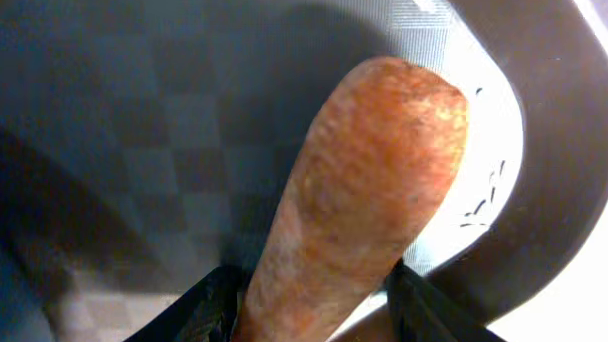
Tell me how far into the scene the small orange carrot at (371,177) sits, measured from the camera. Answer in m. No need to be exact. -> about 0.06 m
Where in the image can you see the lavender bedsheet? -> not in the image
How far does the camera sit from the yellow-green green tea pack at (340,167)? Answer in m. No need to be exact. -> not in this picture
